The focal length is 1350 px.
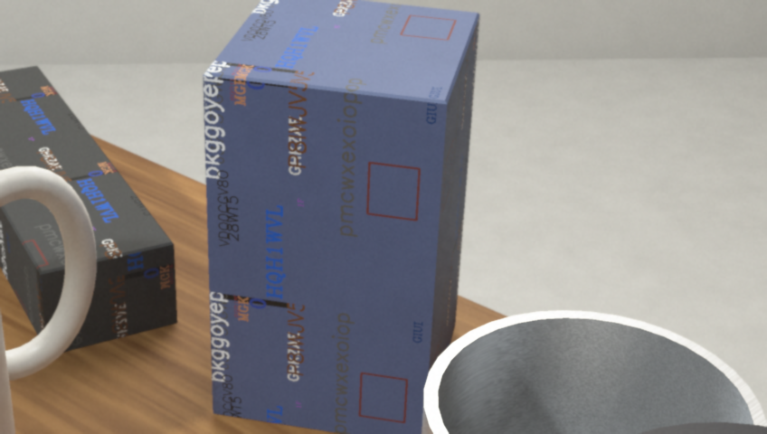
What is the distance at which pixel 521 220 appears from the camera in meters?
2.274

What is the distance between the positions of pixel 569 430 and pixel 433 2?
247.4 cm

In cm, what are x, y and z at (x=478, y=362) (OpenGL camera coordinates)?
(2.4, -3.7, -34.0)

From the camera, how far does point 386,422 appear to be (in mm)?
447

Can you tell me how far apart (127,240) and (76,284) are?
0.175 ft

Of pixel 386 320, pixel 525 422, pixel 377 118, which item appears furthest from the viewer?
pixel 386 320

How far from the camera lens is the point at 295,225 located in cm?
41.7

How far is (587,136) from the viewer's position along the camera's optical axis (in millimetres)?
2565

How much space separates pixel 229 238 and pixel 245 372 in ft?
0.169

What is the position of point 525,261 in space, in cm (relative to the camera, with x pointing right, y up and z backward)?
(22.7, -7.2, -215.8)

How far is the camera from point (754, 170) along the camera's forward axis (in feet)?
8.096

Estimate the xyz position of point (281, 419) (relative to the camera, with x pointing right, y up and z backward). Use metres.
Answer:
(-0.034, -0.068, -0.455)

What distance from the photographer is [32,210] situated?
50.5 centimetres

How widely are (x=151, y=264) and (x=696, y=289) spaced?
5.638ft

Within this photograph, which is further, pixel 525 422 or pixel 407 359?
pixel 407 359

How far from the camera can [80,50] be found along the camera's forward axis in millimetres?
2747

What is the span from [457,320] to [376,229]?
0.115 m

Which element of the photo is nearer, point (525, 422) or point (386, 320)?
point (525, 422)

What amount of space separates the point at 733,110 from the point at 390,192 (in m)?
2.399

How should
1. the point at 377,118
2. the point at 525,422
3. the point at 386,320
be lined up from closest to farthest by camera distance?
the point at 525,422 → the point at 377,118 → the point at 386,320

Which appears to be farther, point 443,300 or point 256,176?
point 443,300

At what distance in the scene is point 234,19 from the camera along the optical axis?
2753mm

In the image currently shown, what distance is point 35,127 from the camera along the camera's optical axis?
56.4 cm
